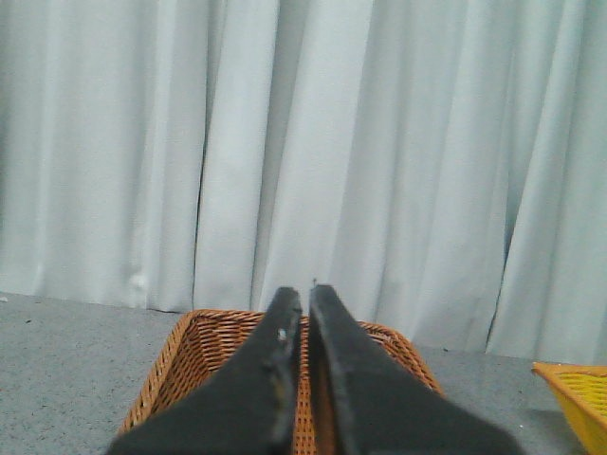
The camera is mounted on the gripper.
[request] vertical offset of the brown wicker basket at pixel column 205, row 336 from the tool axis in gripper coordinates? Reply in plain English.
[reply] The gripper's vertical error to the brown wicker basket at pixel column 205, row 336, expressed in its own frame, is 234 millimetres down.
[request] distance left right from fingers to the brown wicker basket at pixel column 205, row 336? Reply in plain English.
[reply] Compared with the fingertips, the brown wicker basket at pixel column 205, row 336 sits off to the side by 101 millimetres left.
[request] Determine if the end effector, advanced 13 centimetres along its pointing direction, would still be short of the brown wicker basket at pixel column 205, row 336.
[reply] yep
